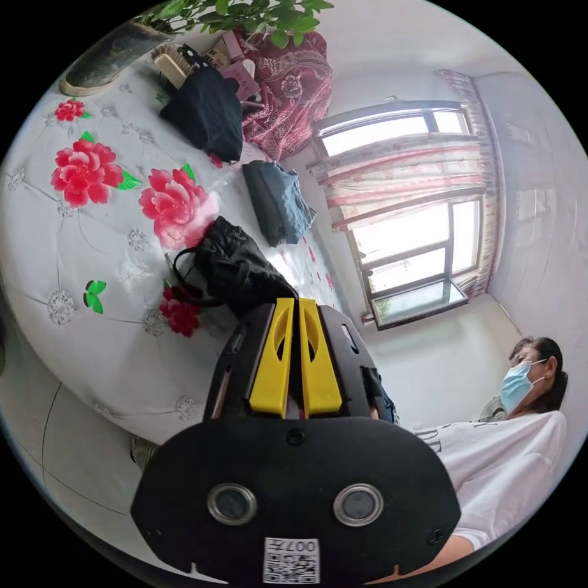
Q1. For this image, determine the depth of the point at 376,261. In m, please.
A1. Roughly 2.475 meters

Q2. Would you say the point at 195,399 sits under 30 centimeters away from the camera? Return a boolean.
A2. True

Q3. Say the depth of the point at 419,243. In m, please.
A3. Roughly 2.203 meters

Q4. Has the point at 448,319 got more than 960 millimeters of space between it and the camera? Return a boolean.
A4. True

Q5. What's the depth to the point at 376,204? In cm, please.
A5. Roughly 170.2 centimeters

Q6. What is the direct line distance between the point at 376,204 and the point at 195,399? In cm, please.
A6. Roughly 213.9 centimeters

